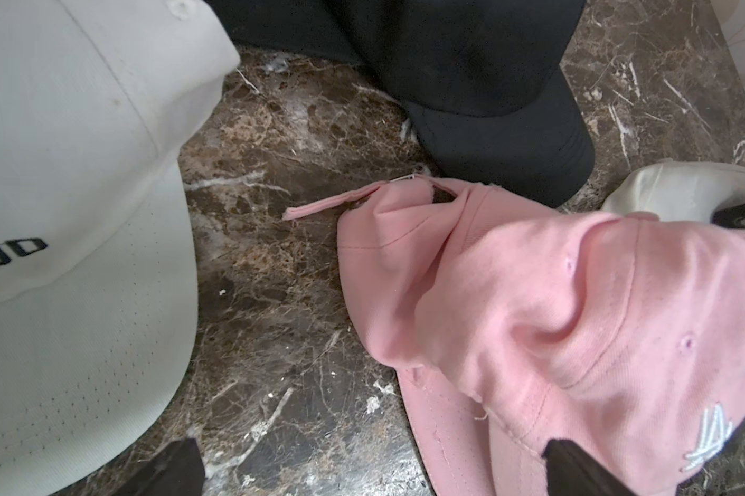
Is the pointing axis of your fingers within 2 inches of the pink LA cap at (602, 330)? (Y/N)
N
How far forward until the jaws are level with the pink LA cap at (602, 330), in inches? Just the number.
1.6
